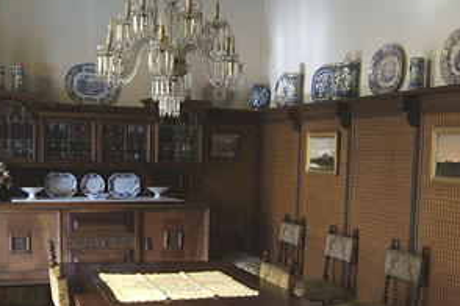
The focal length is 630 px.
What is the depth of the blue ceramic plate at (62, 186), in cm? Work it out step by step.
Endpoints: (43, 184), (78, 184)
True size: about 32.3 cm
Apparent size = 78 - 43 = 35 px
Depth = focal length * true size / apparent size = 630 * 32.3 / 35 = 581.4 cm
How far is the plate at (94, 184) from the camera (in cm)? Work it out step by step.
Endpoints: (92, 172), (92, 198)
True size: about 25.0 cm
Apparent size = 198 - 172 = 26 px
Depth = focal length * true size / apparent size = 630 * 25.0 / 26 = 605.8 cm
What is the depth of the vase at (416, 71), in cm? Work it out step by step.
Endpoints: (418, 56), (417, 89)
True size: about 22.0 cm
Apparent size = sqrt((418 - 417)^2 + (89 - 56)^2) = 33 px
Depth = focal length * true size / apparent size = 630 * 22.0 / 33 = 420.0 cm
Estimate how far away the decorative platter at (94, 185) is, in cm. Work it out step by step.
Endpoints: (80, 185), (105, 185)
True size: about 25.0 cm
Apparent size = 105 - 80 = 25 px
Depth = focal length * true size / apparent size = 630 * 25.0 / 25 = 630.0 cm
